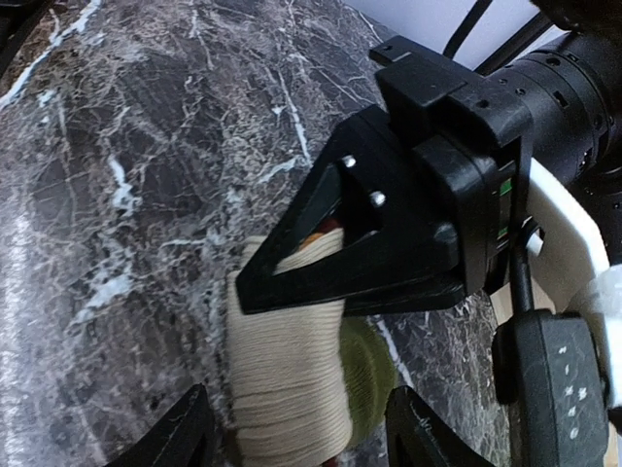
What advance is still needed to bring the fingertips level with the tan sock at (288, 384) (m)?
0.009 m
